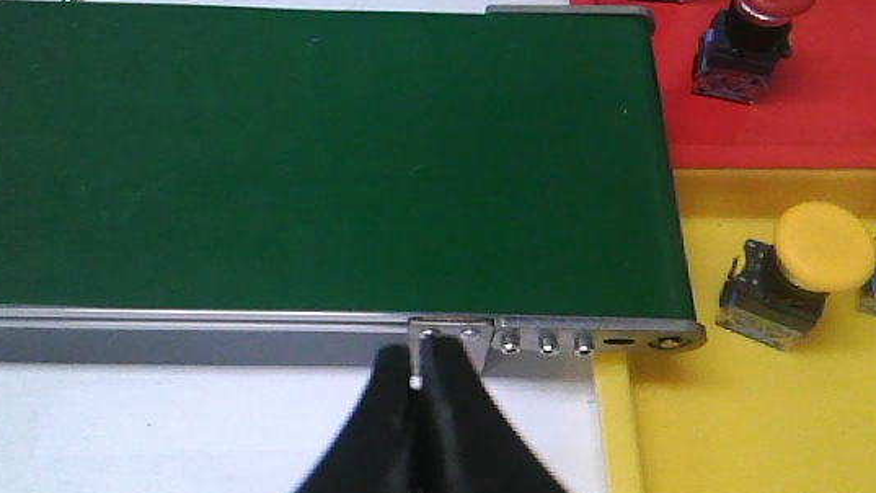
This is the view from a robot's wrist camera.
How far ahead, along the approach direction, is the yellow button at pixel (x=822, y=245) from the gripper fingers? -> around 18.0 centimetres
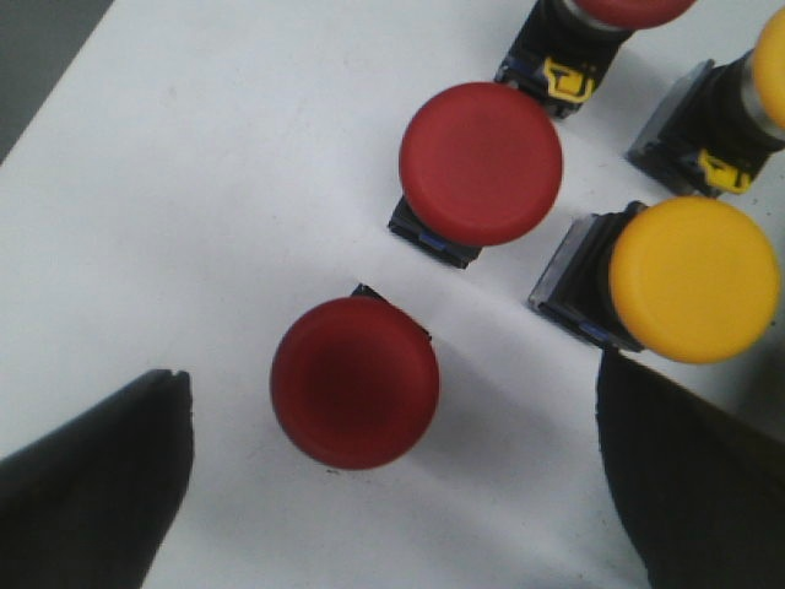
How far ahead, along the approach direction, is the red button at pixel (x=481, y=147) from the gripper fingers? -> around 4.3 centimetres
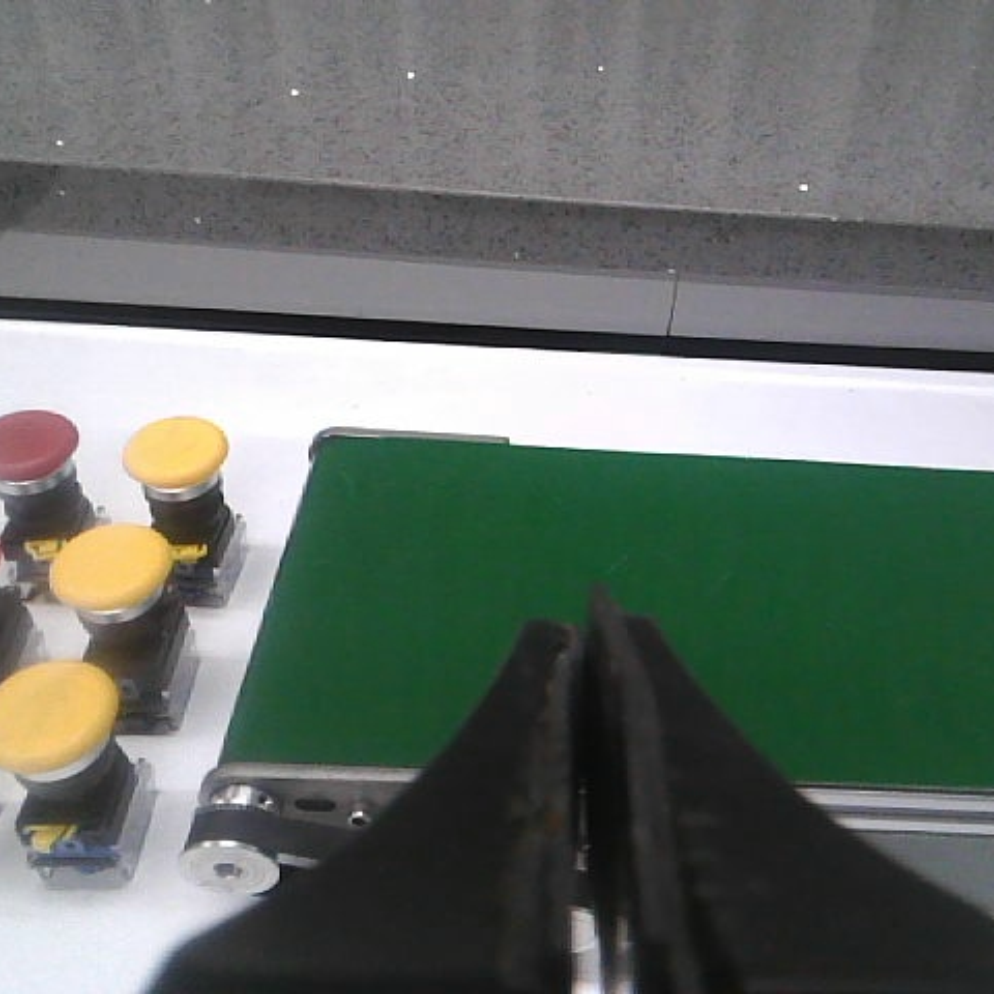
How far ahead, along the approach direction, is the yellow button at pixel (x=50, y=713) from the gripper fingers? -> around 16.4 centimetres
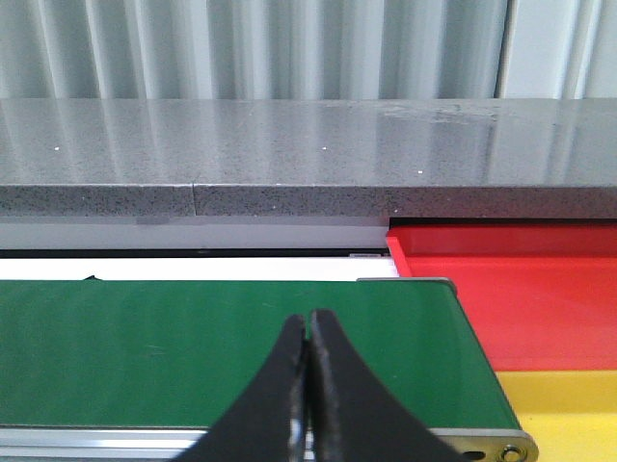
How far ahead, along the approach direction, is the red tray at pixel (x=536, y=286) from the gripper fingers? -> around 33.4 centimetres
